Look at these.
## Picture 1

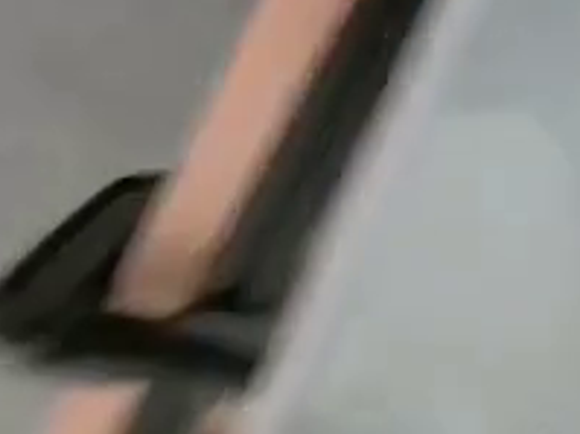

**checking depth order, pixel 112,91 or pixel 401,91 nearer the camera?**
The closer one is pixel 401,91.

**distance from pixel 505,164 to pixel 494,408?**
Just about 7.0 cm.

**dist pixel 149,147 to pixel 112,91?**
~6.6 cm

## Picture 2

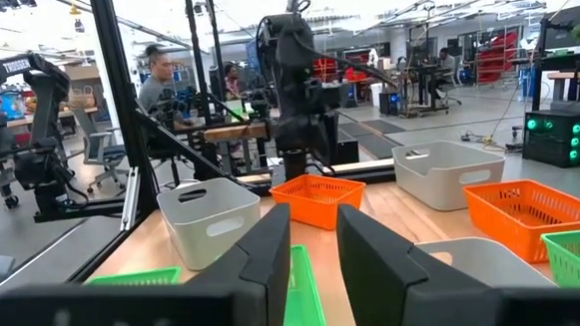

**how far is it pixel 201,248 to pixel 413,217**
Straight line: 36.4 cm.

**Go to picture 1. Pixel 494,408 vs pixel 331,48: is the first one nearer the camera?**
No

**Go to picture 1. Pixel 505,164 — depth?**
24.4 cm or so.

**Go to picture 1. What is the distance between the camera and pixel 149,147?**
Approximately 101.7 cm.

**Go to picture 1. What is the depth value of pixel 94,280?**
23.8 cm, roughly.

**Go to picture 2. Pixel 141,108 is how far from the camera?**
That's 72.3 cm.

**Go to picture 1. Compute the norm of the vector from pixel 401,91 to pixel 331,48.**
Close to 2.9 cm.

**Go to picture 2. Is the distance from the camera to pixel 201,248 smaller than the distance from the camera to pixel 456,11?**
Yes

